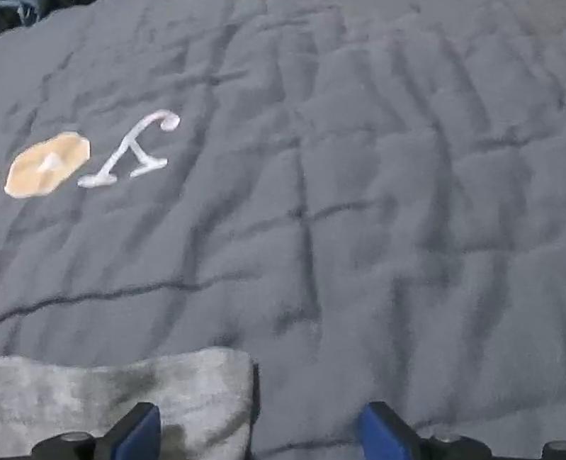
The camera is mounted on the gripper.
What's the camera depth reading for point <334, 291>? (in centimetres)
19.4cm.
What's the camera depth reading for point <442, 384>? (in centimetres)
15.9cm.
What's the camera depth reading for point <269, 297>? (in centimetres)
19.7cm.
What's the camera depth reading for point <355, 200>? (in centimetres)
22.9cm.
